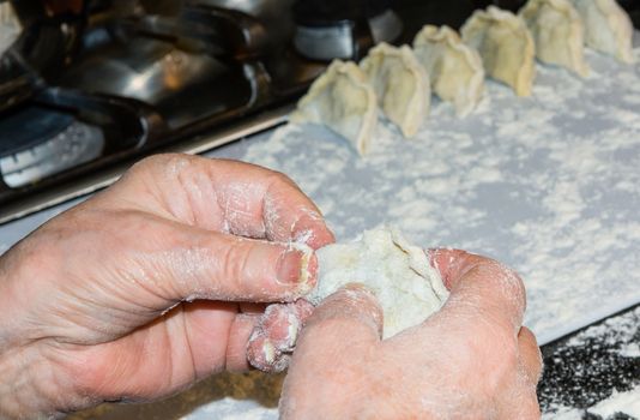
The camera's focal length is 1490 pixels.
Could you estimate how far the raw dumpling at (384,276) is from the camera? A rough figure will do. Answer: 55 cm.
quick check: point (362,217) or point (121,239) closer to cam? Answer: Point (121,239).
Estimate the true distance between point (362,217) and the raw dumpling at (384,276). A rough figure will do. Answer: 20 cm.
